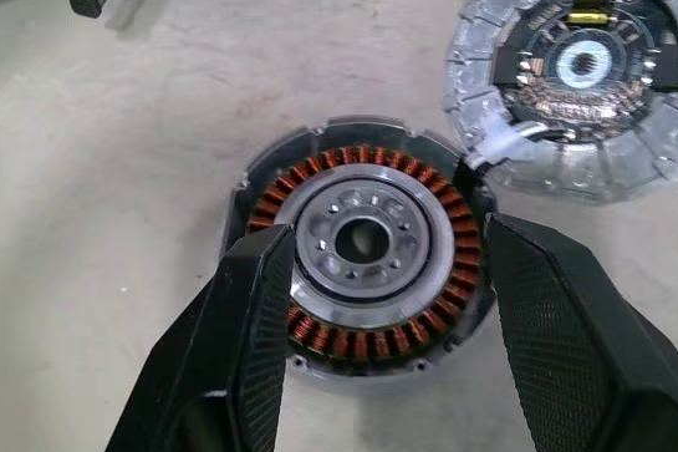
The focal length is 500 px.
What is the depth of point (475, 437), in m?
0.151
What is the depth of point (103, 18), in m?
0.260
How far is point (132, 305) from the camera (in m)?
0.178
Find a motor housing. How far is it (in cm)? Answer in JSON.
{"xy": [360, 253], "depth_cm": 16.5}
